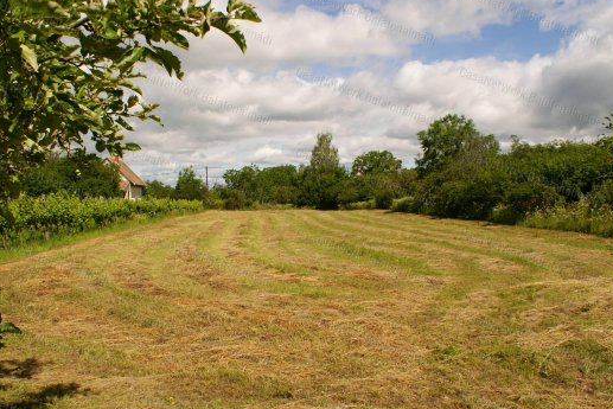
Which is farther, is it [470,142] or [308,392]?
[470,142]

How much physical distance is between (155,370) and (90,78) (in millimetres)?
4392

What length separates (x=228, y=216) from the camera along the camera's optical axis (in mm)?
40476

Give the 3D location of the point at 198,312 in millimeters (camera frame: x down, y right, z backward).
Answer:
(1939, -1940, -8115)

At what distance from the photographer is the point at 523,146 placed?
29922 millimetres

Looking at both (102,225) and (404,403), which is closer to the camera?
(404,403)

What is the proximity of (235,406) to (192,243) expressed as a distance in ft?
49.3

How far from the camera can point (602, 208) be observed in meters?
18.9

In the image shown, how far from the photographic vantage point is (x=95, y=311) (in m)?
8.30

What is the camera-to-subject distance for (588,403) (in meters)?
4.73

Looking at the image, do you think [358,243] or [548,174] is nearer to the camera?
[358,243]

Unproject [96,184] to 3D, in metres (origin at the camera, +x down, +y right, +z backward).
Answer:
(-2.27, -23.84, -51.17)

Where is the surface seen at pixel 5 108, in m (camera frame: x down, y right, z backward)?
(-0.45, -1.43, -2.12)

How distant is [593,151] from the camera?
22.0 meters

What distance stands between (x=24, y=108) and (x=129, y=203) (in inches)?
1281

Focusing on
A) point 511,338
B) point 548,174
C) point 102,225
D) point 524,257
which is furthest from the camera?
point 102,225

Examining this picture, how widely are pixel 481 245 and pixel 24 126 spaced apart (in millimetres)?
15810

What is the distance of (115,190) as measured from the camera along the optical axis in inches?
2104

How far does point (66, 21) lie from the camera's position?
2.13 m

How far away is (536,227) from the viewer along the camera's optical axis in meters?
21.3

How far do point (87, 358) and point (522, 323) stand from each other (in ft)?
21.1

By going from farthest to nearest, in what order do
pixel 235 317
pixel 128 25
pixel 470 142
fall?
1. pixel 470 142
2. pixel 235 317
3. pixel 128 25

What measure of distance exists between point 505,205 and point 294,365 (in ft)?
72.9
